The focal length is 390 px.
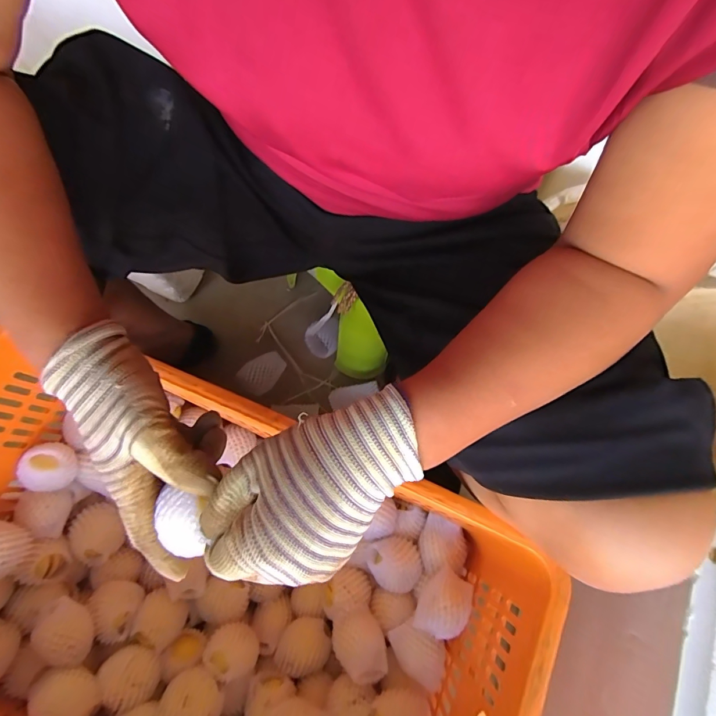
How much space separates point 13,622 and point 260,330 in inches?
19.52

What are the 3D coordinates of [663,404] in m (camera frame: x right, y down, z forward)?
(0.194, 0.029, 0.249)

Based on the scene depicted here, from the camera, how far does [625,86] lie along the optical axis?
0.561 feet

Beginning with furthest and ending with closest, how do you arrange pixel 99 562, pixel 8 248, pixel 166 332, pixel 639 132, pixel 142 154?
pixel 166 332 > pixel 99 562 > pixel 142 154 > pixel 8 248 > pixel 639 132

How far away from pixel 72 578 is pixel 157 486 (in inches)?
15.33

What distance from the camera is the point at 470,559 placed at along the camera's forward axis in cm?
52.1

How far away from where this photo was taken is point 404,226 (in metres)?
0.35

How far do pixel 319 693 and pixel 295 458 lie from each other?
446mm

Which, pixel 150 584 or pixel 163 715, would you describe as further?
pixel 150 584

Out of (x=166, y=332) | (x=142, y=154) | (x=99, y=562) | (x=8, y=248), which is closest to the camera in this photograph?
(x=8, y=248)

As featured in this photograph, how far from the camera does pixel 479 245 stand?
345 mm

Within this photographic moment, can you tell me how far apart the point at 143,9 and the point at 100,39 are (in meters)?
0.20

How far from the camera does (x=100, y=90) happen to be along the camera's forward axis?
31.9 cm

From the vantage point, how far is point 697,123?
0.576ft

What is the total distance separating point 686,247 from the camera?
22.0cm

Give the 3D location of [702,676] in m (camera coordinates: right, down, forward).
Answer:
(0.280, 0.259, 0.319)

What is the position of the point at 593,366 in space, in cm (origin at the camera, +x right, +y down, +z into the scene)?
(15.4, 0.5, 25.5)

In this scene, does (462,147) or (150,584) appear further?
(150,584)

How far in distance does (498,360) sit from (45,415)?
529 millimetres

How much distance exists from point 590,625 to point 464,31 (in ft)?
1.85

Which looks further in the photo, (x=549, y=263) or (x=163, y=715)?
(x=163, y=715)

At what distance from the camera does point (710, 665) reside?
32.2 cm

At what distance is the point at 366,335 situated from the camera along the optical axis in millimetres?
593
